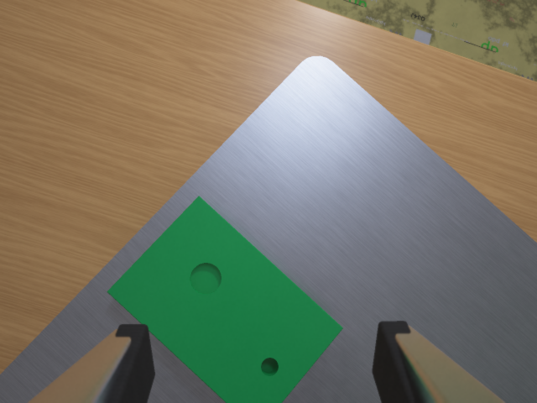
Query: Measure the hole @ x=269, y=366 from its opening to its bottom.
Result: roughly 1.0 centimetres
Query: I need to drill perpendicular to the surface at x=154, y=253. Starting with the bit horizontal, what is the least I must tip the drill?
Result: roughly 90 degrees
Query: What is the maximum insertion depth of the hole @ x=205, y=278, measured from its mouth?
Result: roughly 0.3 centimetres
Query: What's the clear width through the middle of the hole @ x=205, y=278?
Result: roughly 2.0 centimetres
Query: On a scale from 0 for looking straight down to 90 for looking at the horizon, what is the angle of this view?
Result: roughly 10 degrees
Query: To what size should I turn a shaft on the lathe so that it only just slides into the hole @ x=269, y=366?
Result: roughly 1.1 centimetres
